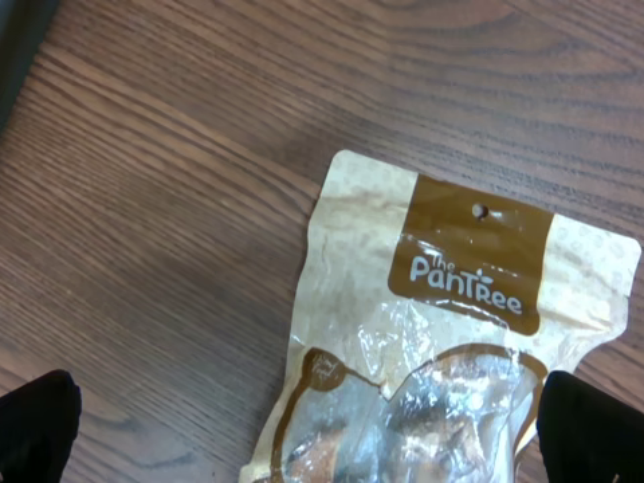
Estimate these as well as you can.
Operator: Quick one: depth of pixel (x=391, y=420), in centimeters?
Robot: 21 cm
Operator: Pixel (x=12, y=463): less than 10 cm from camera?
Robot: Yes
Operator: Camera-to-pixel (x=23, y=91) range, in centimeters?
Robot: 23 cm
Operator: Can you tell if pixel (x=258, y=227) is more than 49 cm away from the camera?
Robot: No
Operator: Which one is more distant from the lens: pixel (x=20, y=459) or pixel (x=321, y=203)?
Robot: Pixel (x=321, y=203)
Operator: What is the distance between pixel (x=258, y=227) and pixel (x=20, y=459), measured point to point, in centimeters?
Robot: 16 cm
